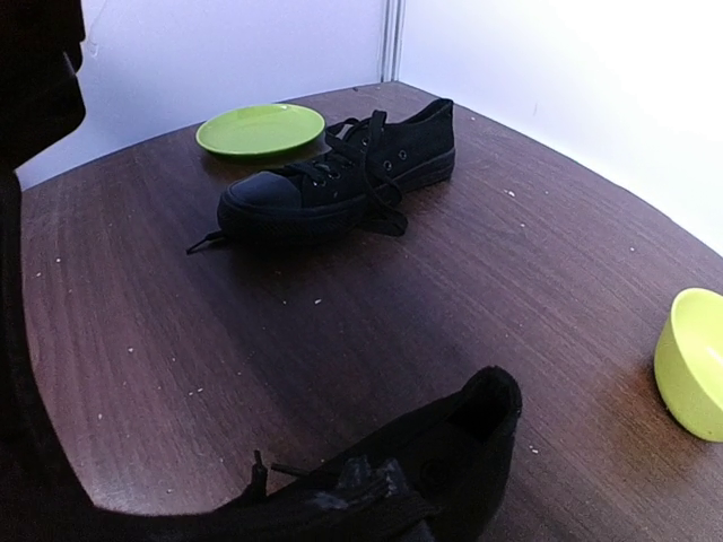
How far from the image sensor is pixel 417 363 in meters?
0.217

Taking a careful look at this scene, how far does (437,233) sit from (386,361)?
0.132 m

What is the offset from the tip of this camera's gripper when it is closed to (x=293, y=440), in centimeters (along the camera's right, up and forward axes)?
(-3.9, -3.2, 8.5)

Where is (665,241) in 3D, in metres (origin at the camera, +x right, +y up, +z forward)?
(0.332, 0.030, 0.336)

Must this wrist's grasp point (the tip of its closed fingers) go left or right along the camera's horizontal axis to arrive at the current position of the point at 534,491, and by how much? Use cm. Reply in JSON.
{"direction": "right", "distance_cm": 8.4}

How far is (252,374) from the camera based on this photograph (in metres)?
0.204

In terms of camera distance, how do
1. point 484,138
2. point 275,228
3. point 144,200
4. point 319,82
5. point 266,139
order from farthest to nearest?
point 319,82 > point 484,138 > point 266,139 > point 144,200 > point 275,228

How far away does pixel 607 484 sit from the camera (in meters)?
0.158

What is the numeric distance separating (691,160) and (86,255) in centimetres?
65.1

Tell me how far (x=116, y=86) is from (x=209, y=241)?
0.332 meters

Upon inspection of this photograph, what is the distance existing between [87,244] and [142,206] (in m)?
0.067

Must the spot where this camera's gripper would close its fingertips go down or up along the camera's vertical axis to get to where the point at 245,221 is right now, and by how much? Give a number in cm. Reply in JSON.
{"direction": "up", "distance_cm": 8.5}

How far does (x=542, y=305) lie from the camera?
0.842 ft

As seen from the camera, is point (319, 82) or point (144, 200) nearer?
point (144, 200)

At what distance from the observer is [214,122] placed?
0.424 metres

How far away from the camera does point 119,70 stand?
15.47 inches

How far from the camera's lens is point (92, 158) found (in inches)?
16.79

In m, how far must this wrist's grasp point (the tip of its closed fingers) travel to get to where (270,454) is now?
0.100

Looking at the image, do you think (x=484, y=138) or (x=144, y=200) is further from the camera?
(x=484, y=138)

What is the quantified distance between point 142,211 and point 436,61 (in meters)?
0.527

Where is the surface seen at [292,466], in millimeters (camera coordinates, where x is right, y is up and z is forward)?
(-36, -96, 167)

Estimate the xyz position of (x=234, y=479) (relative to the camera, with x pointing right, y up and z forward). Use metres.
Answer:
(-0.064, -0.102, 0.158)

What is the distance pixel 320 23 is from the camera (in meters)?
0.545

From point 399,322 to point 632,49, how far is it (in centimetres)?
44.5

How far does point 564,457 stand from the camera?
17.2 centimetres

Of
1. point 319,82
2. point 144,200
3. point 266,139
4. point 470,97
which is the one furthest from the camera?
point 319,82

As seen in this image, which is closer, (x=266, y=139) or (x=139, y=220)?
(x=139, y=220)
